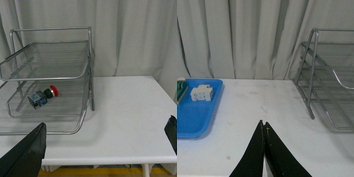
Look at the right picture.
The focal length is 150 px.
The estimated depth of the green-and-beige switch at (177, 92) from the camera is fifty-seven centimetres.
The real width of the white blocky component at (202, 93) is roughly eight centimetres.
Going straight from the white blocky component at (202, 93) to the green-and-beige switch at (177, 92) covers ten centimetres.
